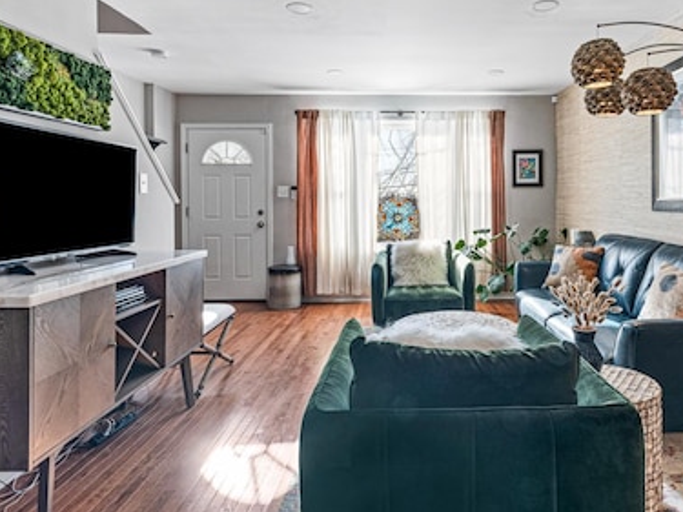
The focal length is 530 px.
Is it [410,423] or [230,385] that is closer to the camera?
[410,423]

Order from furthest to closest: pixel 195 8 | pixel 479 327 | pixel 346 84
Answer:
1. pixel 346 84
2. pixel 195 8
3. pixel 479 327

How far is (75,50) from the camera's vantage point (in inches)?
116

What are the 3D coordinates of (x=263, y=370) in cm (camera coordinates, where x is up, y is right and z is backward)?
(-78, -51, -387)

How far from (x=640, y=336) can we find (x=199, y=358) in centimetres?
309

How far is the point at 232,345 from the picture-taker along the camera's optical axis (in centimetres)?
455

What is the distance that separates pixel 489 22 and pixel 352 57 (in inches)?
53.2

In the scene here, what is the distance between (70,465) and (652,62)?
4.30 m

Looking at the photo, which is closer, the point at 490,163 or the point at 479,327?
the point at 479,327

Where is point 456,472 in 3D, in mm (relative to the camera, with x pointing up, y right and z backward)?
(-546, 298, -1368)

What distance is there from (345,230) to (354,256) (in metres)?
0.31

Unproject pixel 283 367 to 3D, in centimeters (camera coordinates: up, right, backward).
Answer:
(-77, -38, -393)

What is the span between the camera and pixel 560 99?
5.58 metres

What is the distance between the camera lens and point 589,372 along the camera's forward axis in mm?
1633

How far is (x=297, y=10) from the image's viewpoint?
133 inches

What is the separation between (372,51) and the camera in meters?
4.26

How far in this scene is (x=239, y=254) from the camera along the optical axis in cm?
631

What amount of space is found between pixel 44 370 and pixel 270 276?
159 inches

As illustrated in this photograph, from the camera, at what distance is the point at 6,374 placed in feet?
6.14

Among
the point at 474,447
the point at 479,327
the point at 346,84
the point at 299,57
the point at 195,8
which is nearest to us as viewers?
the point at 474,447

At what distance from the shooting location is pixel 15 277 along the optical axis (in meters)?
2.22

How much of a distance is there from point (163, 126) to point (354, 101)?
2118mm

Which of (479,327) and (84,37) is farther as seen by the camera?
(84,37)
